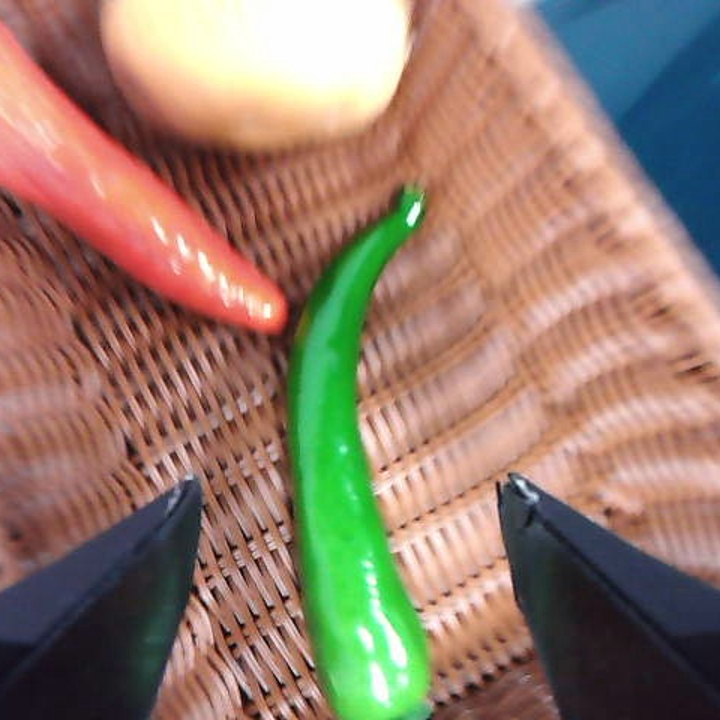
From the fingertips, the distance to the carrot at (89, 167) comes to 13.3 cm.
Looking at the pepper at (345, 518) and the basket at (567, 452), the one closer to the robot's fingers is the pepper.
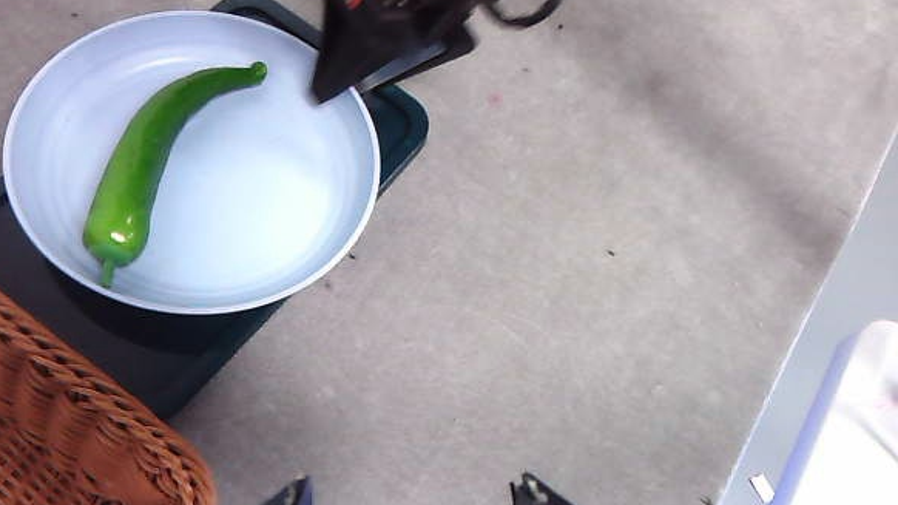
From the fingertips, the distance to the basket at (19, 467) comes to 28.0 cm.
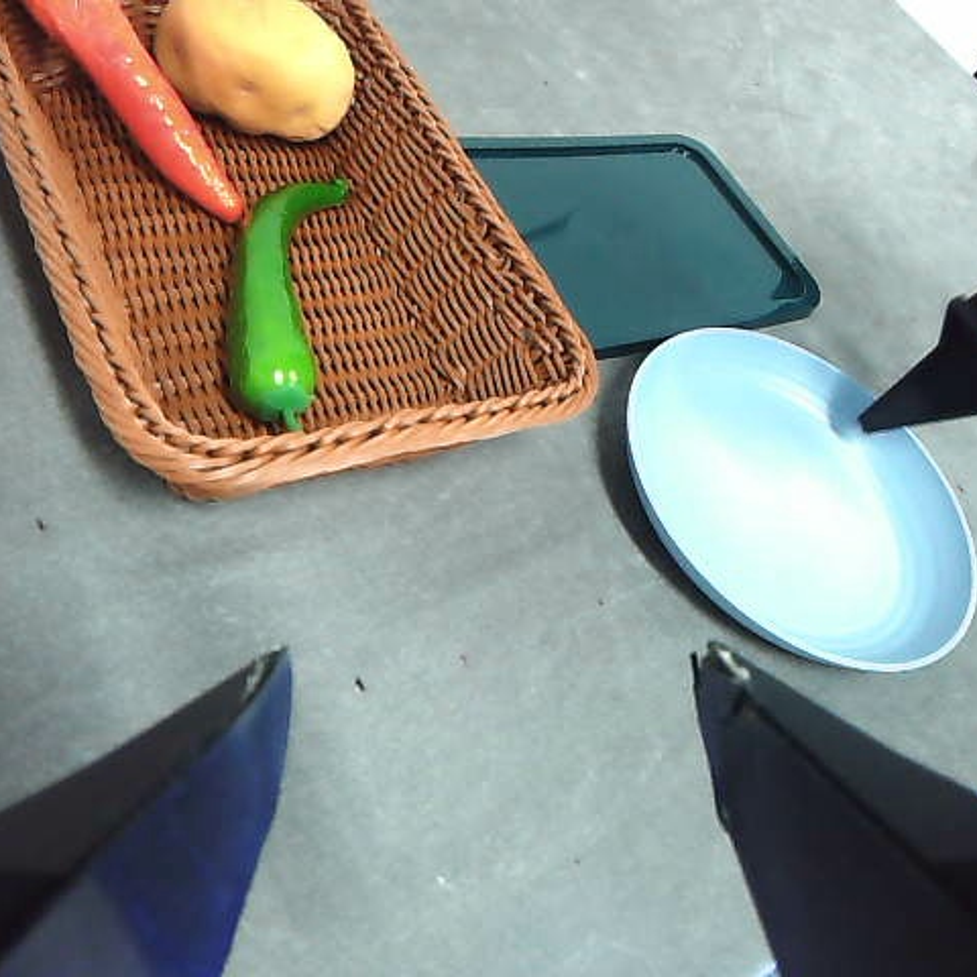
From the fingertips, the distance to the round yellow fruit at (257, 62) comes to 37.8 cm.
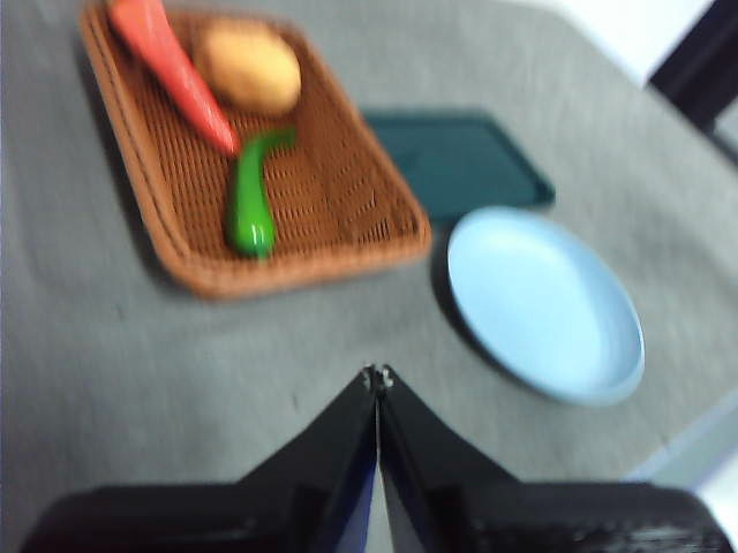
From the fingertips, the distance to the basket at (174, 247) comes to 20.9 cm.
